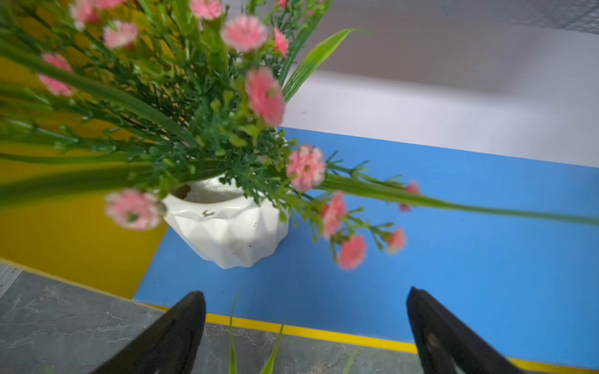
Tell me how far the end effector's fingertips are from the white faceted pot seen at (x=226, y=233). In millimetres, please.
around 60 mm
